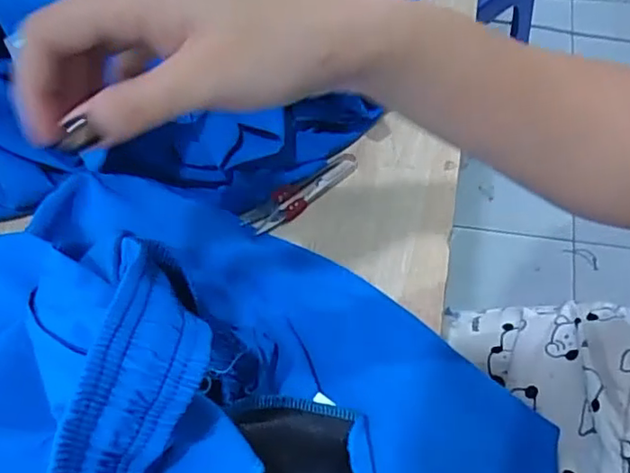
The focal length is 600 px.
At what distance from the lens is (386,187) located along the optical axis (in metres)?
0.471

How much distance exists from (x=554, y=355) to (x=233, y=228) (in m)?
0.249

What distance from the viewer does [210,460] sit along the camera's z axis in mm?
262

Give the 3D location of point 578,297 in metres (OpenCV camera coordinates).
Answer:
(0.576, 0.134, 1.292)

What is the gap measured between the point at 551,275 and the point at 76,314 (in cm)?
115.4

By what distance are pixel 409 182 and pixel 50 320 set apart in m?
0.281

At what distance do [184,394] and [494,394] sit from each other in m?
0.205

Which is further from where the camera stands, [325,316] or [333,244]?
[333,244]

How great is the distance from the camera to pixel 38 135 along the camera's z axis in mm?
244

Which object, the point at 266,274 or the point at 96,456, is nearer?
the point at 96,456

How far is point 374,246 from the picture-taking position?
443mm

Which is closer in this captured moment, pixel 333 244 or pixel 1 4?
pixel 1 4

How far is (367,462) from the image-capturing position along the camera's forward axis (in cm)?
30.9

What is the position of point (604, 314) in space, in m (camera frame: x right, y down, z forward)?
(0.218, 0.059, 0.444)

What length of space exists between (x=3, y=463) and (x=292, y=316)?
180 mm

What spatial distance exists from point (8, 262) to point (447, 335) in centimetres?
32.5

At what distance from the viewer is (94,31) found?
225mm

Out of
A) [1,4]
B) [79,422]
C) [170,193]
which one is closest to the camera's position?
[79,422]

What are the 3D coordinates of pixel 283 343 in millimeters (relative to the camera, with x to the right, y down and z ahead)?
(-20, 68, 375)

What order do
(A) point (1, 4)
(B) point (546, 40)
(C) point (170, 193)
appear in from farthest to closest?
(B) point (546, 40) → (C) point (170, 193) → (A) point (1, 4)

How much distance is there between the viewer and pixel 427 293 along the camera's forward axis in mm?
423

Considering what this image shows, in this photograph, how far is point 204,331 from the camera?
26.3 centimetres

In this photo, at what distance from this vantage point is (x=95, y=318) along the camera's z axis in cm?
28.0
